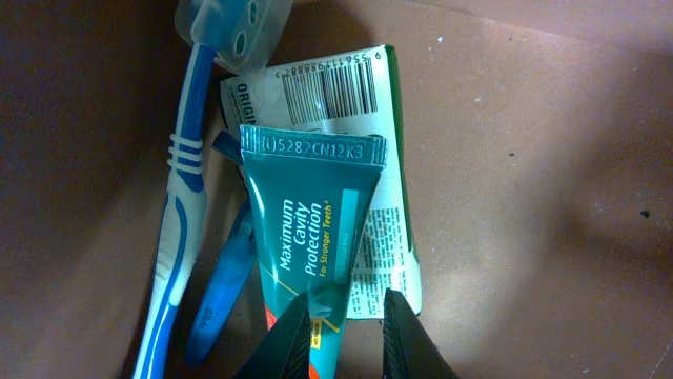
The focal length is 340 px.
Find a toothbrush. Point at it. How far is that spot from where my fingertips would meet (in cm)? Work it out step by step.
Where the fingertips would meet: pixel (332, 314), depth ≈ 9.5 cm
Toothbrush: pixel (185, 203), depth ≈ 9.2 cm
Forward = object depth − fingertip depth = 9.2 − 9.5 = -0.3 cm
Right of the fingertips ≈ -4.0 cm
Down from the fingertips ≈ -3.1 cm
Straight-line distance = √(forward² + right² + down²) = √((-0.3)² + (-4.0)² + (-3.1)²) = 5.1 cm
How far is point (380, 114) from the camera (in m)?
0.10
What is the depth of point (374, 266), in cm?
10.6
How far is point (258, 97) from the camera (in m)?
0.10
